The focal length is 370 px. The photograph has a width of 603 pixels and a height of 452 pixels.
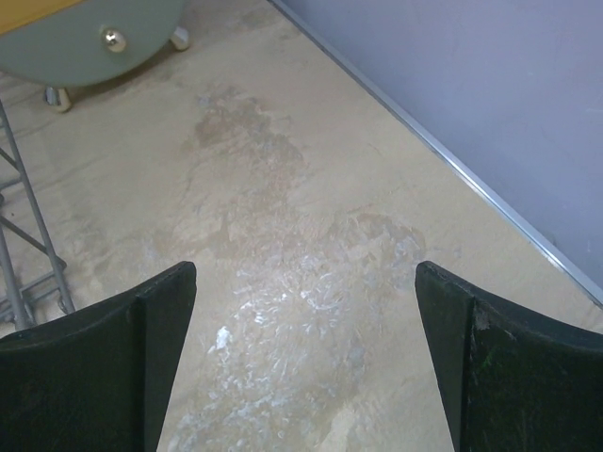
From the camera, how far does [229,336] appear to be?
0.891 feet

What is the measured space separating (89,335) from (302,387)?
19.8 centimetres

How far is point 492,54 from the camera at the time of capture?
0.299 metres

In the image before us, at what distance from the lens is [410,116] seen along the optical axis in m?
0.396

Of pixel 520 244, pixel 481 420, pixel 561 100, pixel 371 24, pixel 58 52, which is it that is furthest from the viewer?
pixel 371 24

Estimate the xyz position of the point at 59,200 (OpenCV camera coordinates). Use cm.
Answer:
(-23.0, -2.9, 33.9)

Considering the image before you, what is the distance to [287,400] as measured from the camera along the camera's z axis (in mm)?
249

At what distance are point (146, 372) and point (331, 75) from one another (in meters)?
0.383

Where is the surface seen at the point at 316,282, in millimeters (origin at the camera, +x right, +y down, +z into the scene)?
(7, 41, 291)

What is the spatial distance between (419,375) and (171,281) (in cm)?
19.8

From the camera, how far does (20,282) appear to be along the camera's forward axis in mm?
297

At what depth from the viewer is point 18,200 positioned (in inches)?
13.36

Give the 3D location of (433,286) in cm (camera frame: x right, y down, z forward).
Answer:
(4.4, 1.9, 12.8)

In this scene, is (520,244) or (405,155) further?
(405,155)

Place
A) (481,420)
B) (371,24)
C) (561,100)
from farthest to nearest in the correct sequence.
(371,24) → (561,100) → (481,420)

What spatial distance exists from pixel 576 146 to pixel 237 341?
0.955 ft

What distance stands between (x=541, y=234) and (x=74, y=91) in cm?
50.2

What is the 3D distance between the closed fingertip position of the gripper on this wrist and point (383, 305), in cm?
14.9

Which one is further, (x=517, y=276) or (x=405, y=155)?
(x=405, y=155)

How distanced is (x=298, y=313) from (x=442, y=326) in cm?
17.0

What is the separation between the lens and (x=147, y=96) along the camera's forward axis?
406 mm

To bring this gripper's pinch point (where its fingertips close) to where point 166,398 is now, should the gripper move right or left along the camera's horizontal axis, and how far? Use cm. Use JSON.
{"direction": "left", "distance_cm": 4.5}

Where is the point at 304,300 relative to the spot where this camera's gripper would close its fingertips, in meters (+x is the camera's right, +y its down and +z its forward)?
(-0.001, 0.038, 0.134)

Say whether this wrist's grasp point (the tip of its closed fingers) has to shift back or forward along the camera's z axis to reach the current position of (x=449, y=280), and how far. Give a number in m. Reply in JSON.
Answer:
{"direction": "back", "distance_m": 0.033}

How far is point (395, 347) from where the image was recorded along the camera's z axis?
0.265 meters

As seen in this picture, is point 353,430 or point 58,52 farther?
point 58,52

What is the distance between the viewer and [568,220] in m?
0.310
